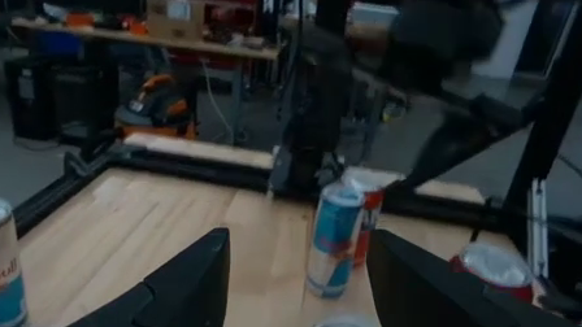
Depth ordering question: the blue slim can at column 335, row 239 in front of point column 443, row 208 relative to the camera?
[A] Yes
[B] No
[A] Yes

Depth of point column 215, row 33 from the viewer?
[A] 2.88 m
[B] 1.75 m
[A] 2.88 m

Give me the depth of point column 450, row 113.
[A] 0.35 m
[B] 3.10 m
[C] 1.49 m
[D] 0.72 m
[A] 0.35 m

Camera distance of point column 565, row 181?
[A] 1.09 m
[B] 1.91 m
[C] 0.62 m
[D] 3.34 m
[D] 3.34 m

depth from camera for point column 135, row 193
[A] 0.70 m
[B] 1.39 m
[A] 0.70 m

